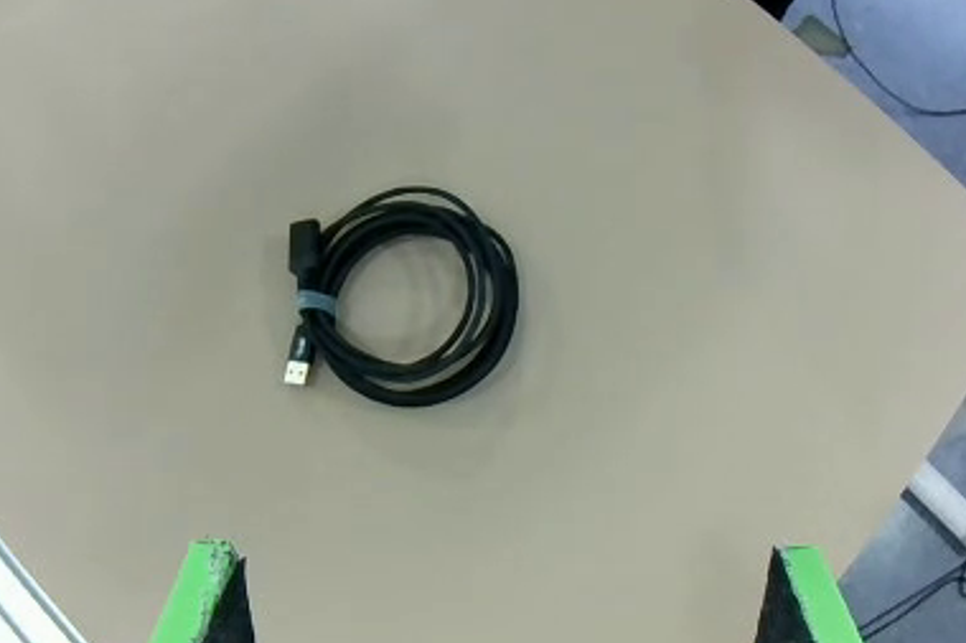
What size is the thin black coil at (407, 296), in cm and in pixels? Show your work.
True size ~ 12.4 cm
Edge pixels: (295, 294), (516, 299)
Size in the image = sqrt((516 - 295)**2 + (299 - 294)**2) = 221 px
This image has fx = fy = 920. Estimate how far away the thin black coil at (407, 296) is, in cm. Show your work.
Distance from the camera = focal length * true size / size in the image = 920 * 12.4 / 221 = 51.6 cm
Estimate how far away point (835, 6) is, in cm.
173.9
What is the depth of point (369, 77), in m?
0.574
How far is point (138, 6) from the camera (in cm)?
57.9
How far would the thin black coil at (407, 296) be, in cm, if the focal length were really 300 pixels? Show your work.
Distance from the camera = focal length * true size / size in the image = 300 * 12.4 / 221 = 16.8 cm
